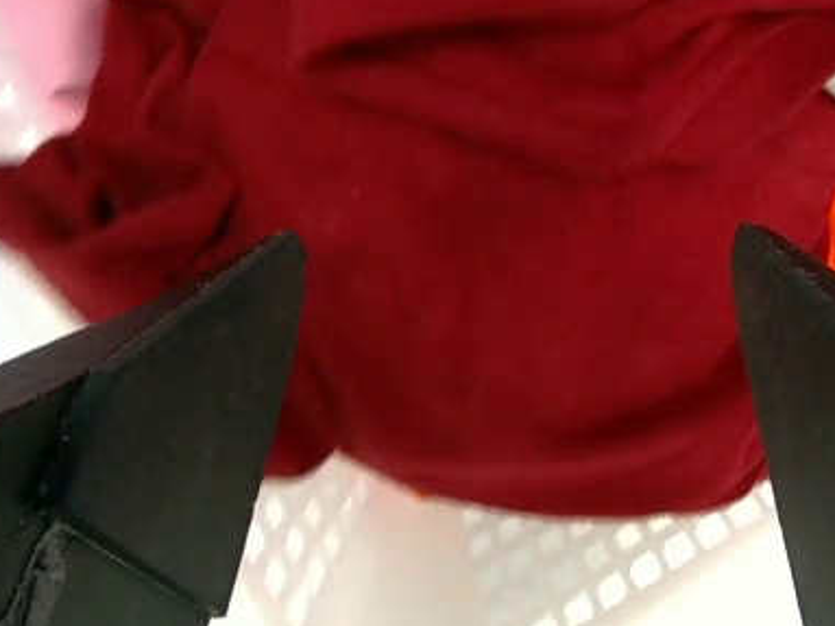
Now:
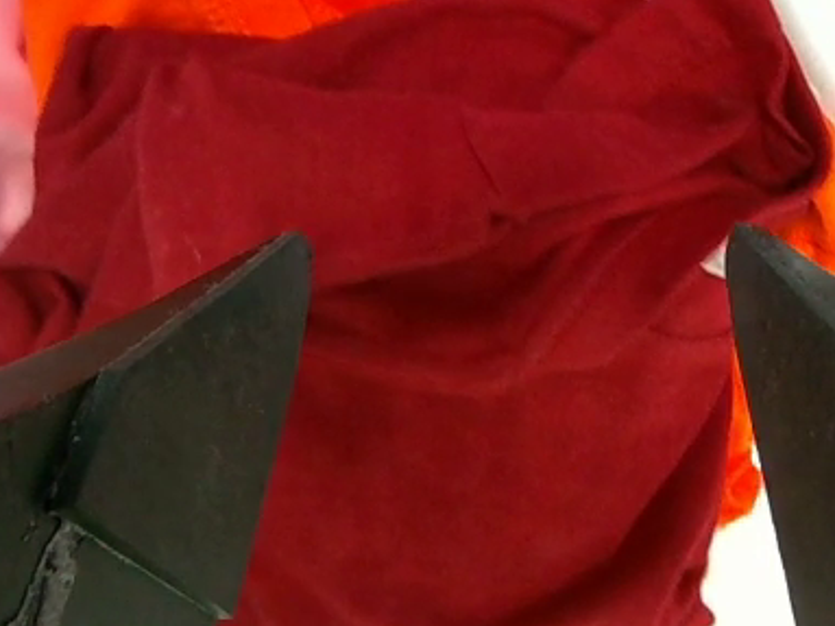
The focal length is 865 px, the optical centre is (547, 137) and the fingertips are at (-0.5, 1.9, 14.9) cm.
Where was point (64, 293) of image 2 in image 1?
[181, 35]
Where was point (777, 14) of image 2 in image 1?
out of view
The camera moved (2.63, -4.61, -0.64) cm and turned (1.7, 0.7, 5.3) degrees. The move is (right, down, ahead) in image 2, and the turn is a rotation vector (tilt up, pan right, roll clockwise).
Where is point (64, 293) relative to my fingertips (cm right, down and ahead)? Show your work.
Match in image 1: (181, 35)
Lens distortion: small
Corrected for the turn = (181, 35) rotated by (-1.7, -0.7, -5.3) degrees = (163, 95)
Shift in y = 95 − 293 = -198 px
Pixels from centre = 95 − 137 = -42 px
Depth = (focal length × move down − pixels from centre × move ahead) ÷ shift = (865 × (-4.61) − (-42) × (-0.64)) ÷ (-198) = (-3987.65 − 26.88) ÷ (-198) = -4014.53 ÷ (-198) = 20.3 cm
Right of the camera ≈ -11.5 cm
Down from the camera ≈ 3.7 cm
Offset = (right, down, depth) − fingertips = (-11.5, 3.7, 20.3) − (-0.5, 1.9, 14.9) = (-11.0, 1.8, 5.4) cm
Between the fingers? no
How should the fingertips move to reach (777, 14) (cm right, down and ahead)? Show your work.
Match in image 1: out of view, so can't triangulate
Depth by eye ≈ 23.1 cm
Right of the camera = (x − centre x) × depth ÷ focal length = (777 − 547) × 23.1 ÷ 865 = 6.1 cm
Down from the camera = (y − centre y) × depth ÷ focal length = (14 − 137) × 23.1 ÷ 865 = -3.3 cm
Offset = (right, down, depth) − fingertips = (6.1, -3.3, 23.1) − (-0.5, 1.9, 14.9) = (6.6, -5.2, 8.2) cm
Between the fingers? no
